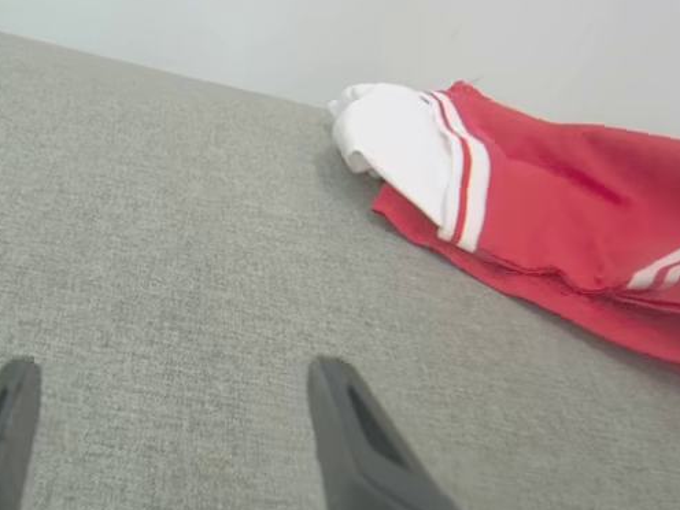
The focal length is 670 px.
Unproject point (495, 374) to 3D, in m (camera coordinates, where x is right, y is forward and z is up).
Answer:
(0.053, 0.243, -0.042)

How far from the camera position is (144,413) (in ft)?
0.566

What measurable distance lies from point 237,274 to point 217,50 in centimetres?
40.3

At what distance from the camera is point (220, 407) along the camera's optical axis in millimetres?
184

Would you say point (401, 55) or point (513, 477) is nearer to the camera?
point (513, 477)

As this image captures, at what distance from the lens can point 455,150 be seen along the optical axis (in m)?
0.319

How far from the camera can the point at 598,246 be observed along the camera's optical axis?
1.023 feet

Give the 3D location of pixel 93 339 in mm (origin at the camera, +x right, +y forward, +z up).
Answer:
(-72, 186, -24)

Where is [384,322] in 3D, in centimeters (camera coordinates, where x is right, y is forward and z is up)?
(1.6, 24.4, -2.4)

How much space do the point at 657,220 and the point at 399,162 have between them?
12.8 cm

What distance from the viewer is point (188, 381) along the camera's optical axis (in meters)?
0.188

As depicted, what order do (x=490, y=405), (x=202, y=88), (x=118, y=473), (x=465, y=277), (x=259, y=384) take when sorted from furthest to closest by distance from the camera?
1. (x=202, y=88)
2. (x=465, y=277)
3. (x=490, y=405)
4. (x=259, y=384)
5. (x=118, y=473)

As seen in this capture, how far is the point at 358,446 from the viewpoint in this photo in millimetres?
88

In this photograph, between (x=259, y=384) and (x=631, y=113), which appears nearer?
(x=259, y=384)

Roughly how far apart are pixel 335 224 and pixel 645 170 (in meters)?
0.155

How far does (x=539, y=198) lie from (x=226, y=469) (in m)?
0.204

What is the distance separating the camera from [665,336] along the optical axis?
27.9 centimetres

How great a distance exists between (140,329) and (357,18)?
0.465m

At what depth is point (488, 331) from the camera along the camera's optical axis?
263mm

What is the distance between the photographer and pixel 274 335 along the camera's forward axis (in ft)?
0.711

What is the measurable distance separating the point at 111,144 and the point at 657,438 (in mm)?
237

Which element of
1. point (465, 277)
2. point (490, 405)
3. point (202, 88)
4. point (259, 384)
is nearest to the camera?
point (259, 384)
